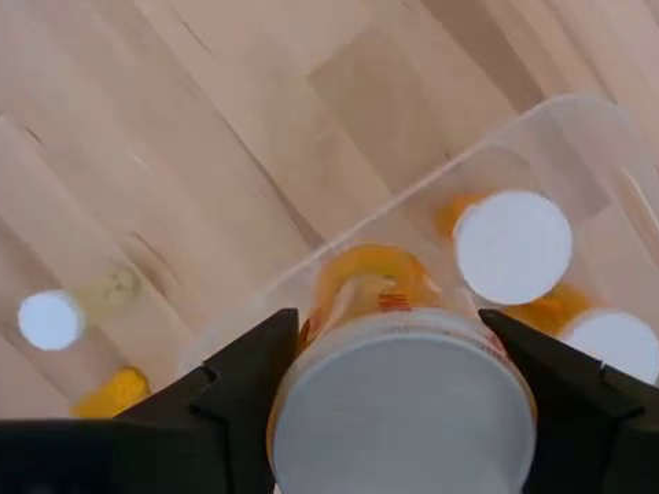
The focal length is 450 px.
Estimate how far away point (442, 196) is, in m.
0.240
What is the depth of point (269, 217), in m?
0.243
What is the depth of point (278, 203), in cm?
24.2
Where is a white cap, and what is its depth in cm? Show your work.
Position in the image: (514, 239)
Opposite edges: (456, 247), (571, 247)
Span in pixels = 571 − 456 = 115 px
Physical span ≈ 4.5 cm
Distance = focal length × physical span ÷ span in pixels = 450 × 4.5 ÷ 115 = 17.6 cm
